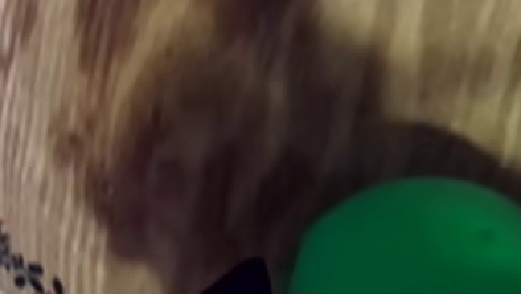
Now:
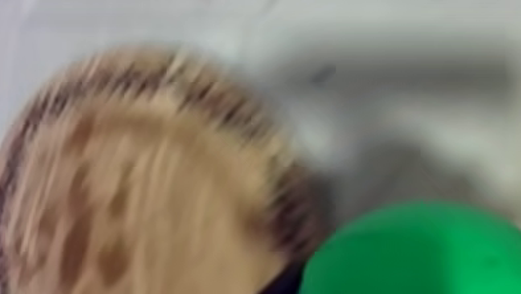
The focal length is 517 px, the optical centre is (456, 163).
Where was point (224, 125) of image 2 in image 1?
out of view
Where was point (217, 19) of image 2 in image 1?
out of view
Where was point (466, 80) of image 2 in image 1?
out of view
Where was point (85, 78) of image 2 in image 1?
out of view
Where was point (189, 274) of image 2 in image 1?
out of view
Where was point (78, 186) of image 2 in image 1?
out of view
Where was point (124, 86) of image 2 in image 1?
out of view
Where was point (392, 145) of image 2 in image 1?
out of view
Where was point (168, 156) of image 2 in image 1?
out of view
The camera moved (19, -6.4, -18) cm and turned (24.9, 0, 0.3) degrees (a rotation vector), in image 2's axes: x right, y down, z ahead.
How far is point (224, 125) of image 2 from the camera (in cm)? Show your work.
Match in image 1: out of view, so can't triangulate
Depth: about 30.2 cm
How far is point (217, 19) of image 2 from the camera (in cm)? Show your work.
Match in image 1: out of view, so can't triangulate
Depth: about 31.1 cm
